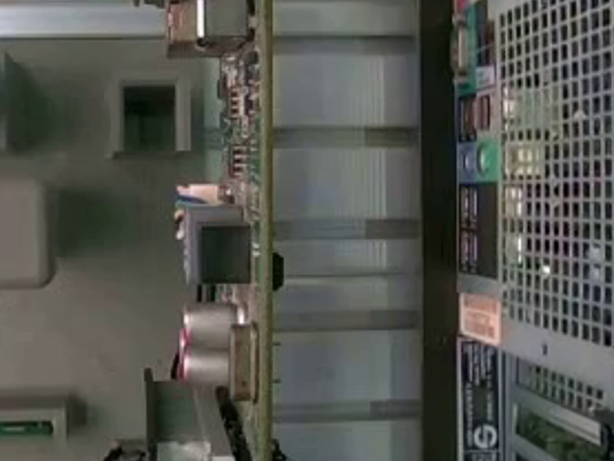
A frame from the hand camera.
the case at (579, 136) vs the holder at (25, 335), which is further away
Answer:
the holder
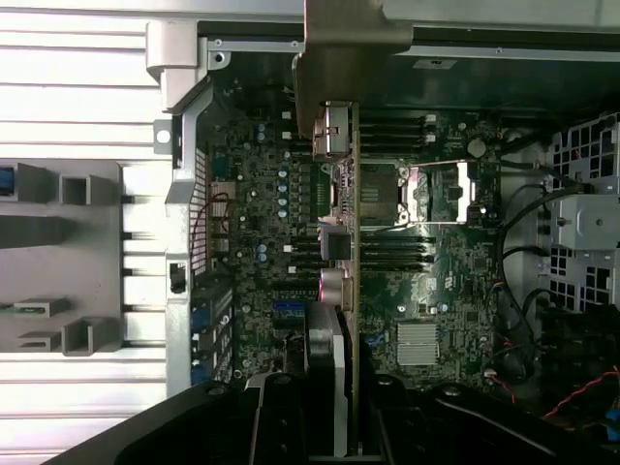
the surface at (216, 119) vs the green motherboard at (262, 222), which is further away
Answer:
the green motherboard at (262, 222)
